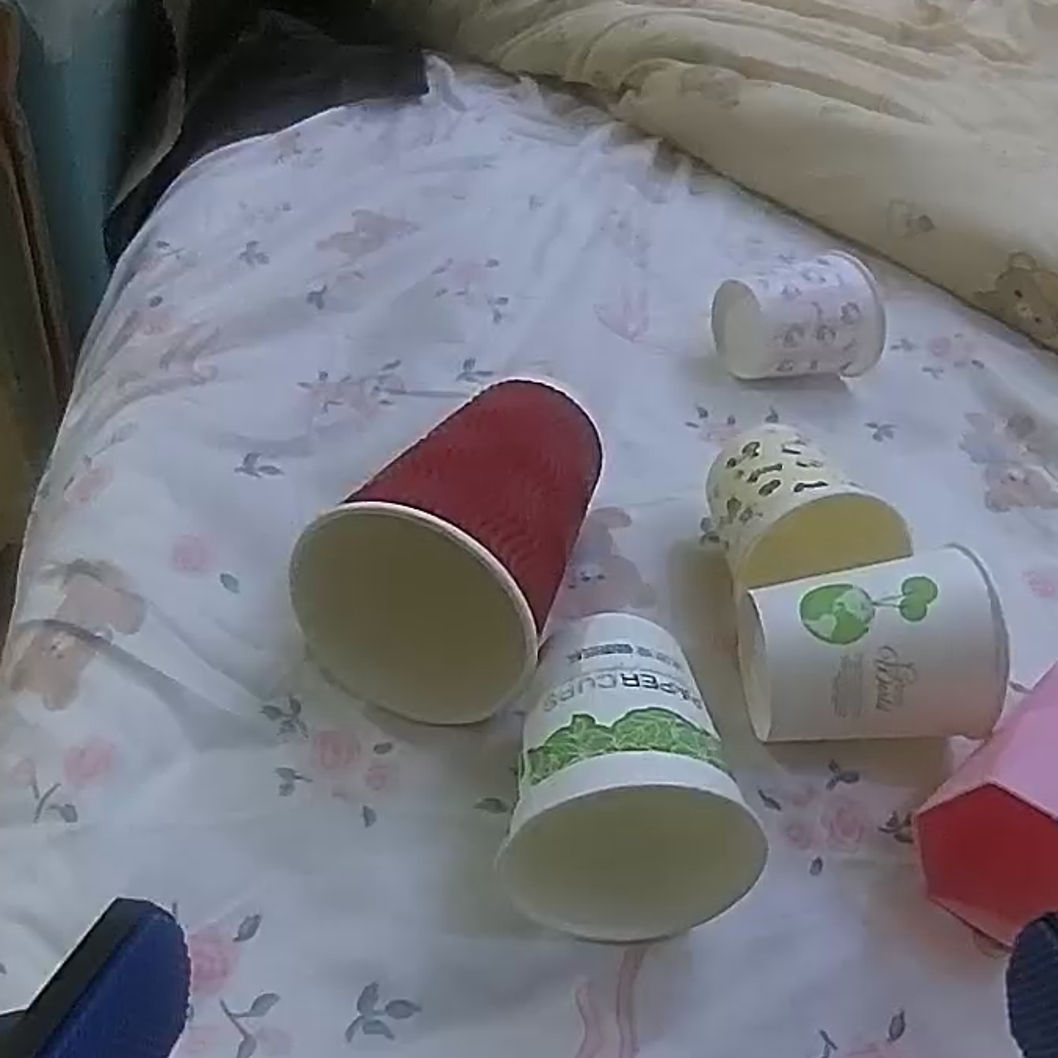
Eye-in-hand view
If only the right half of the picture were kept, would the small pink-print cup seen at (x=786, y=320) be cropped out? no
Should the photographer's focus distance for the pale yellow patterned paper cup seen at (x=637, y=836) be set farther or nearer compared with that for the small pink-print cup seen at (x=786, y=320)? nearer
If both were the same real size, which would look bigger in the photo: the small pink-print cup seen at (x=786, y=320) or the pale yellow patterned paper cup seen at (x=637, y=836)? the pale yellow patterned paper cup
